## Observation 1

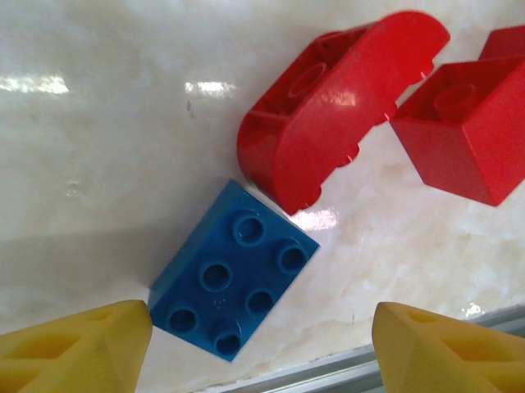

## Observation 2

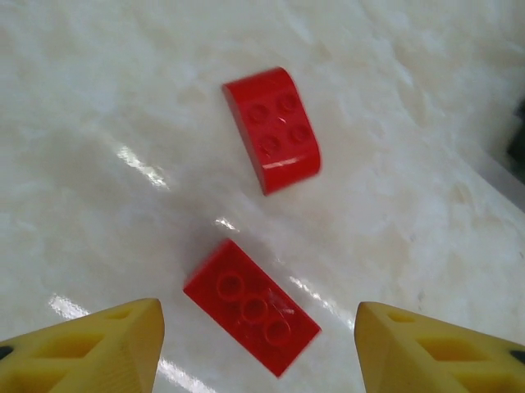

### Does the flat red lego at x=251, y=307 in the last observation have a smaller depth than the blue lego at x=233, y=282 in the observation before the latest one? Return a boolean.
False

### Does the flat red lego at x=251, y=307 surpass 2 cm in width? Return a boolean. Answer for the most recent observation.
True

